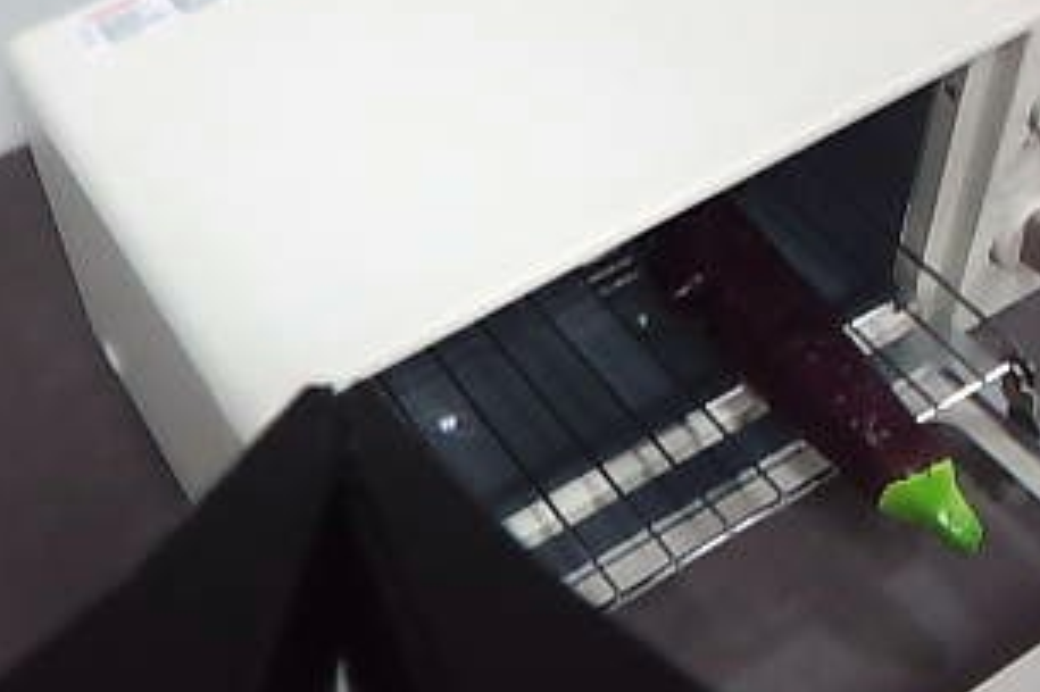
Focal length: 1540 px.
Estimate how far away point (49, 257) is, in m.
0.777
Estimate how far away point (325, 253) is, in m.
0.478
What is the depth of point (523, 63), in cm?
52.8
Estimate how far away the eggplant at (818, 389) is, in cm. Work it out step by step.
Actual size ≈ 3.3 cm
Edge pixels: (788, 417), (858, 353)
Size in the image = √((858 - 788)² + (417 - 353)²) = 95 px
Depth = focal length × actual size / size in the image = 1540 × 3.3 / 95 = 53.5 cm
